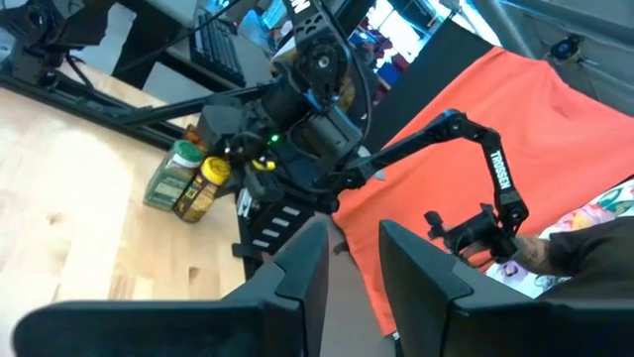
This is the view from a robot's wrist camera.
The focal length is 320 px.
> Starting at the middle of the photo, does the path to the green lid head away from or towards the left border? Answer in JSON.
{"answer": "towards"}
> If you swept your gaze across the photo from one side edge to the other, which edge, right or left, should you start from to reach the green lid as early as possible? Answer in JSON.
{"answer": "left"}
> If the gripper moved a little to the left in this view, would it get closer to the yellow-lidded spice jar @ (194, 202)? Answer in JSON.
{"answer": "yes"}
